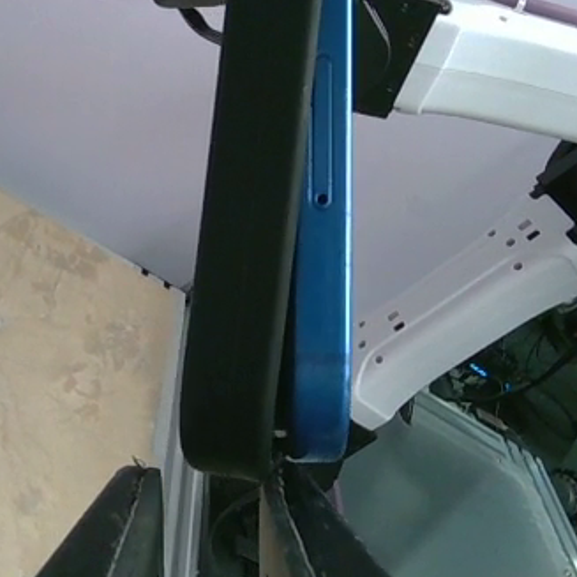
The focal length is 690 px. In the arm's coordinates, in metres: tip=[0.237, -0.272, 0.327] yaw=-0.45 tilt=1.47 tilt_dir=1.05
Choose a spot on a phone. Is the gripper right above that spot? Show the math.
Phone: pixel (325, 187)
Going straight down, the gripper lands at: (209, 503)
Error right in the image ≈ -0.009 m, ignoring height (the point only appears right of the landing spot because of the viewpoint)
Error up in the image ≈ 0.018 m
Image right, in the arm's axes = (cos(yaw), sin(yaw)) = (cos(-0.45), sin(-0.45)) = (0.900, -0.435)
Image up, in the arm's axes = (-sin(yaw), cos(yaw)) = (0.435, 0.900)
Move = error right * image right + error up * image up = -0.009 * (0.900, -0.435) + 0.018 * (0.435, 0.900) = (0.000, 0.020) m
Target = tip + move = (0.237, -0.272) + (0.000, 0.020) = (0.237, -0.252) m
Length of the move = sqrt(0.000^2 + 0.020^2) = 0.02000 m
Lined up (within 0.02 m)? 0.02000 >= 0.02, so no
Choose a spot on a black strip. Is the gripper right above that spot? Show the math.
Black strip: pixel (251, 187)
Going straight down, the gripper lands at: (209, 503)
Error right in the image ≈ -0.017 m, ignoring height (the point only appears right of the landing spot because of the viewpoint)
Error up in the image ≈ 0.015 m
Image right, in the arm's axes = (cos(yaw), sin(yaw)) = (cos(-0.45), sin(-0.45)) = (0.900, -0.435)
Image up, in the arm's axes = (-sin(yaw), cos(yaw)) = (0.435, 0.900)
Move = error right * image right + error up * image up = -0.017 * (0.900, -0.435) + 0.015 * (0.435, 0.900) = (-0.009, 0.021) m
Target = tip + move = (0.237, -0.272) + (-0.009, 0.021) = (0.228, -0.251) m
Length of the move = sqrt((-0.009)^2 + 0.021^2) = 0.023 m
Lined up (within 0.02 m)? 0.023 >= 0.02, so no
